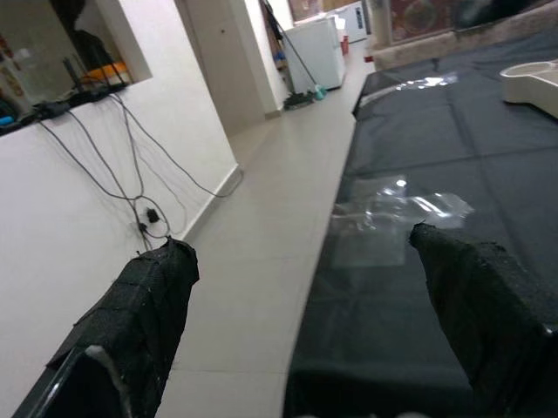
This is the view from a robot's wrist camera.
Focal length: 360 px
Find the difference in distance from the camera, the spot at (533, 219) versus the spot at (334, 367). Answer: by 6.7 cm
Checking: how far is the spot at (372, 249) from my camera right now? Answer: Around 30.1 cm.
Of the two, the spot at (486, 72) and the spot at (70, 114), which one is farther back? Answer: The spot at (70, 114) is the more distant one.
Please give distance of the spot at (334, 367) from the spot at (372, 249). Answer: About 11.6 cm.
Depth to the spot at (377, 112), please. Answer: Looks like 61.0 cm.
How far is the spot at (356, 136) from me, looking through this camera? Answer: 54.9 cm from the camera.
